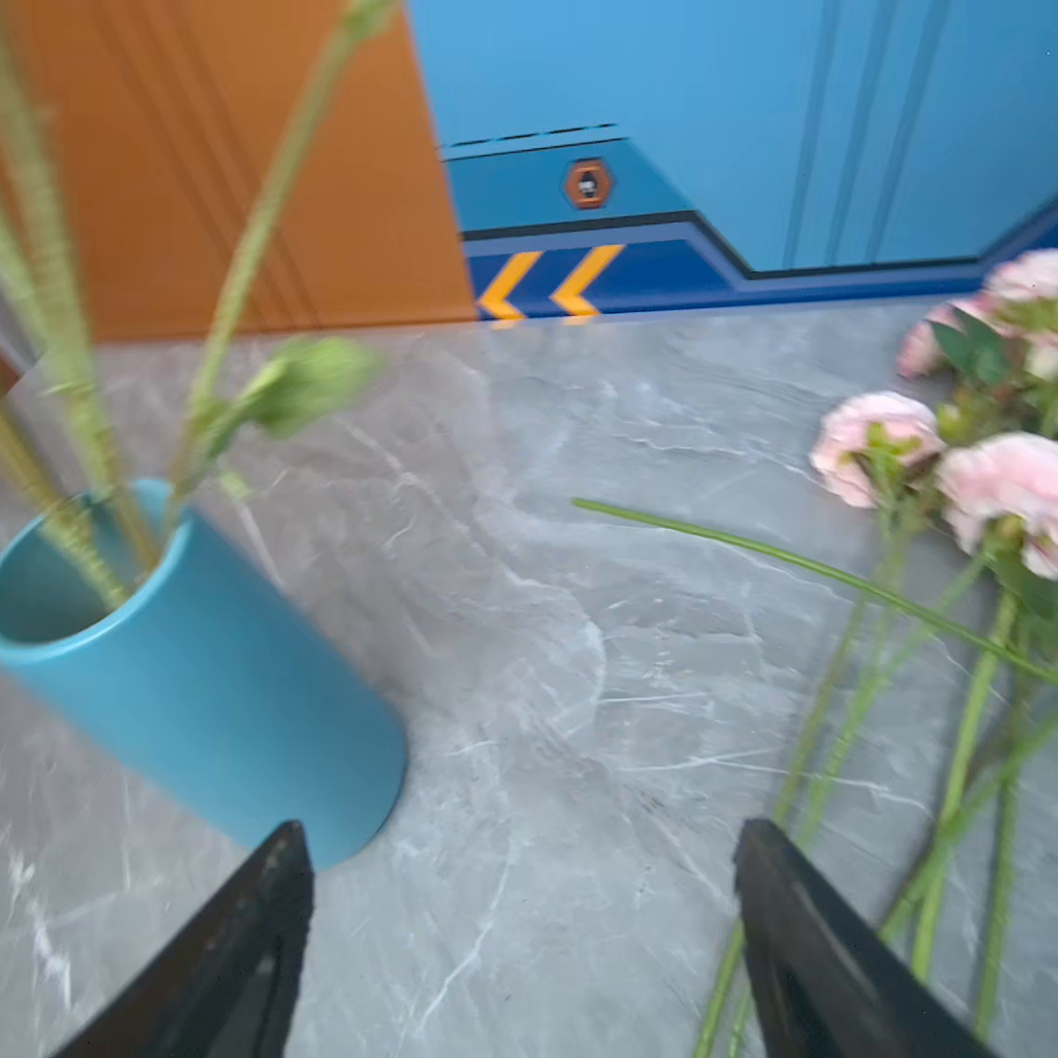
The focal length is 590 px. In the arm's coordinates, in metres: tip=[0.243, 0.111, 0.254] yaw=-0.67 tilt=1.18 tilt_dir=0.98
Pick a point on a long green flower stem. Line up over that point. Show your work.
Long green flower stem: pixel (987, 666)
Spot straight below the gripper: (615, 983)
Gap right in the image ≈ 0.222 m
Gap up in the image ≈ 0.127 m
Image right, in the arm's axes = (cos(yaw), sin(yaw)) = (cos(-0.67), sin(-0.67)) = (0.784, -0.621)
Image up, in the arm's axes = (-sin(yaw), cos(yaw)) = (0.621, 0.784)
Move = gap right × image right + gap up × image up = 0.222 × (0.784, -0.621) + 0.127 × (0.621, 0.784) = (0.253, -0.038) m
New position = tip + move = (0.243, 0.111) + (0.253, -0.038) = (0.496, 0.073) m
Length of the move = √(0.253² + (-0.038)²) = 0.256 m
Lined up before the move (within 0.02 m)? 0.256 ≥ 0.02, so no
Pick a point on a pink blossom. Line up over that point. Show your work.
Pink blossom: pixel (1022, 475)
Spot straight below the gripper: (615, 983)
Gap right in the image ≈ 0.241 m
Gap up in the image ≈ 0.191 m
Image right, in the arm's axes = (cos(yaw), sin(yaw)) = (cos(-0.67), sin(-0.67)) = (0.784, -0.621)
Image up, in the arm's axes = (-sin(yaw), cos(yaw)) = (0.621, 0.784)
Move = gap right × image right + gap up × image up = 0.241 × (0.784, -0.621) + 0.191 × (0.621, 0.784) = (0.308, 0.000) m
New position = tip + move = (0.243, 0.111) + (0.308, 0.000) = (0.551, 0.111) m
Length of the move = √(0.308² + 0.000²) = 0.308 m
Lined up before the move (within 0.02 m)? 0.308 ≥ 0.02, so no
